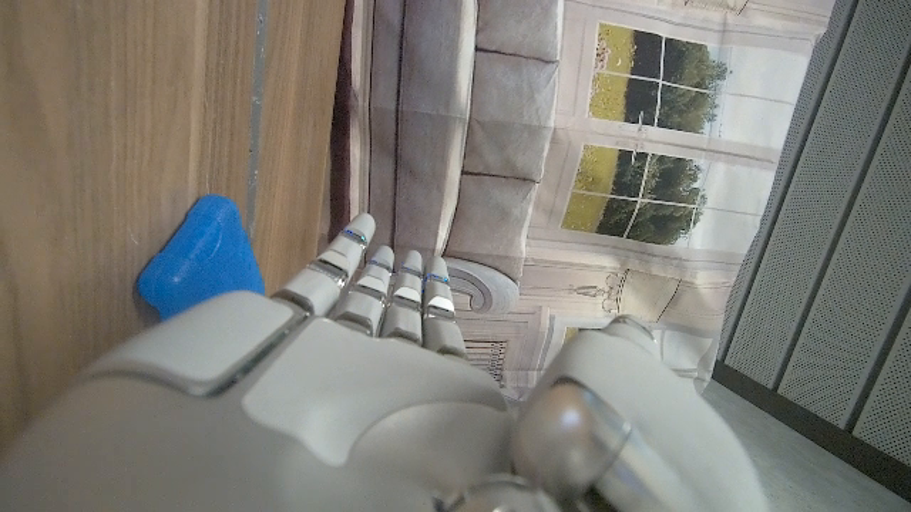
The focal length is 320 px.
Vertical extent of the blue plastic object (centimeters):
2.6
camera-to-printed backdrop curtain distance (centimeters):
57.9
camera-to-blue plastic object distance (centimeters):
22.8
